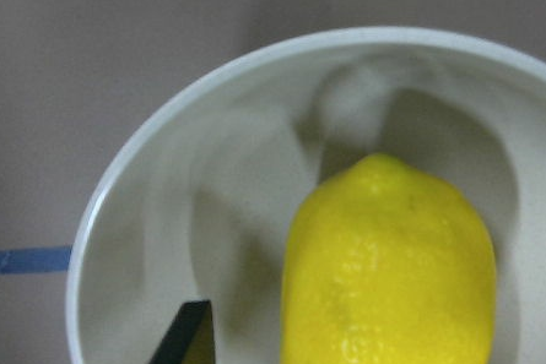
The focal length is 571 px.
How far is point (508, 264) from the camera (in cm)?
20.6
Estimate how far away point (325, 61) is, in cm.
18.8
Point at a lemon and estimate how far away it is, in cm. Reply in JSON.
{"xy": [389, 290], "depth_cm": 14.5}
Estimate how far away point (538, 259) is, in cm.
20.2
